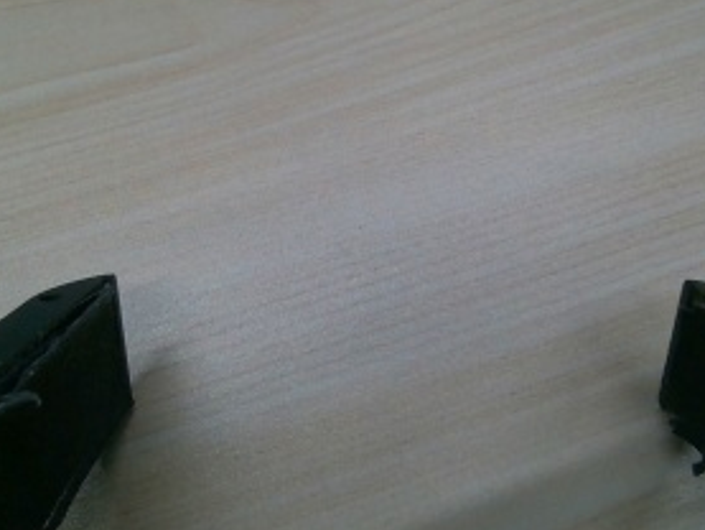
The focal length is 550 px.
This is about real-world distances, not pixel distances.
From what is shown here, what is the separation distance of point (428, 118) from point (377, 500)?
0.267 feet

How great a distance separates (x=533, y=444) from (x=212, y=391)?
58 millimetres

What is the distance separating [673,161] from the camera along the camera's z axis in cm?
11.9

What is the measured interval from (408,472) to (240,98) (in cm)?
9.0

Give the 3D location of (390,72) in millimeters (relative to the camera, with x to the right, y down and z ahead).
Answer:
(9, -46, 132)

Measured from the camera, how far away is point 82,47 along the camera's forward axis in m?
0.136

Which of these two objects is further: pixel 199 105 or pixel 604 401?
pixel 199 105

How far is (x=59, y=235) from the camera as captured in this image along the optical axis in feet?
0.373

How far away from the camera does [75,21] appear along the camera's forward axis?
5.52 inches

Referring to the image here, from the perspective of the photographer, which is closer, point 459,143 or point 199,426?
point 199,426

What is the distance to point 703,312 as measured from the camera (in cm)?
7.8

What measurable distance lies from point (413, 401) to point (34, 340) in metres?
0.062

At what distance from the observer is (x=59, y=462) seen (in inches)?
2.75

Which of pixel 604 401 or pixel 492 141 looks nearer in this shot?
pixel 604 401

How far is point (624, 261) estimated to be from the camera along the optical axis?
0.359ft

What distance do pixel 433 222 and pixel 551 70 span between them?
5.1 cm

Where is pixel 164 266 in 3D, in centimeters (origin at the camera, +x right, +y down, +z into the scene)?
(-3.8, 0.0, 11.1)

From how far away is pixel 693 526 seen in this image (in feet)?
0.291

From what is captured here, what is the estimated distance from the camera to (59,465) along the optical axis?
0.070 m

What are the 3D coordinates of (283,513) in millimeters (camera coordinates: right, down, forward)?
(-12, 42, 92)

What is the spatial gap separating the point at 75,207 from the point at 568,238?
103mm
